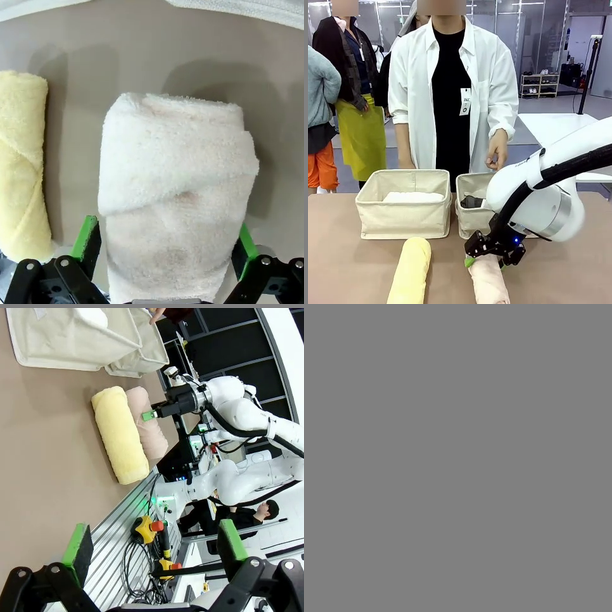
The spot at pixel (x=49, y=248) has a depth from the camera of 259 millimetres.
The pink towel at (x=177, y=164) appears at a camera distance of 85 millimetres.
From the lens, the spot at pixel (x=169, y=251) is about 94 millimetres away.
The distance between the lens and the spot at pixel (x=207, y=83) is 133 millimetres.
